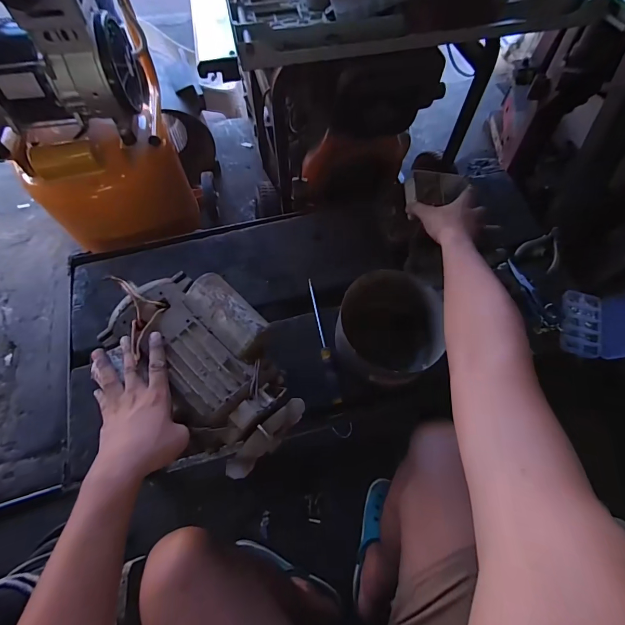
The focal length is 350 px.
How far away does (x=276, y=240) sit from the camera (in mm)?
732

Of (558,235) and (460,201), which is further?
(558,235)

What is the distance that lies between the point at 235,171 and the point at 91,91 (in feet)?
2.316

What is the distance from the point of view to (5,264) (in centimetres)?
125.3

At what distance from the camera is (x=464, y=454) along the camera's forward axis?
0.324m

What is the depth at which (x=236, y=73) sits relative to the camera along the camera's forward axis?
520mm

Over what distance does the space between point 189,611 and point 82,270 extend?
2.023 ft

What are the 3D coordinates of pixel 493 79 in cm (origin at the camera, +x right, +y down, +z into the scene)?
(77.0, -98.8, 147.7)

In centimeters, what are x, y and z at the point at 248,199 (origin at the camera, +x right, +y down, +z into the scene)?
(-23.0, -40.5, 124.6)

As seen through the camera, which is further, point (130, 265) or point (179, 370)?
point (130, 265)

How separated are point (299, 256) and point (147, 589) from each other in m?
0.580

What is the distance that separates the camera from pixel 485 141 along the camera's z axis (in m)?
1.349

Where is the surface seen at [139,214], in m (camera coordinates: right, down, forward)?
(-0.442, -0.251, 0.889)

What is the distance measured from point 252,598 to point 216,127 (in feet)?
4.807

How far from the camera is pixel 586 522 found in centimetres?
22.9

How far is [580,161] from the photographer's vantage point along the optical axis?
72.2 centimetres

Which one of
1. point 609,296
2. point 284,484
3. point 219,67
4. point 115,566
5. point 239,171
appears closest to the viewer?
point 115,566

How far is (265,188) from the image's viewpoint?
965 mm

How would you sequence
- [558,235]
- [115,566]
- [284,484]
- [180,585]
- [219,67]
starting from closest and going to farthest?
[115,566]
[180,585]
[219,67]
[558,235]
[284,484]

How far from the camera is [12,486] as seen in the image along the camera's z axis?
87.9 centimetres

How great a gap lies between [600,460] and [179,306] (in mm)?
1130

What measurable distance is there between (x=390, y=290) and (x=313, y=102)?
60.9 centimetres
